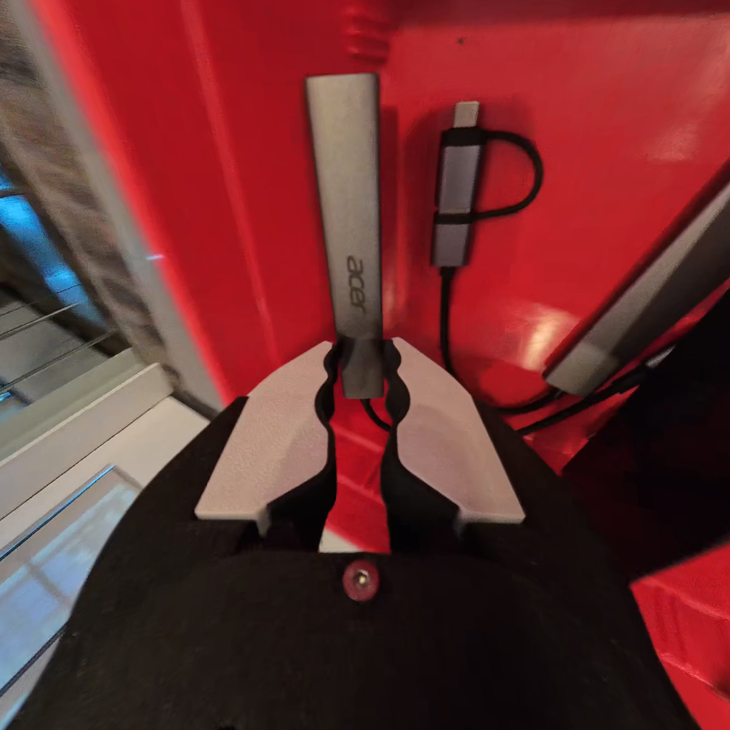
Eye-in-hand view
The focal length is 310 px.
**Question:** Which is farther away in this picture, pixel x=407, y=463 or pixel x=600, y=102? Return JSON.
**Answer:** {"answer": "pixel x=600, y=102"}

**Question:** Which is farther away in this picture, pixel x=249, y=287 or pixel x=149, y=475? Return JSON.
**Answer:** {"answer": "pixel x=149, y=475"}

**Question:** Which is farther away in this picture, pixel x=361, y=217 or pixel x=15, y=699? Return JSON.
**Answer:** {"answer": "pixel x=15, y=699"}

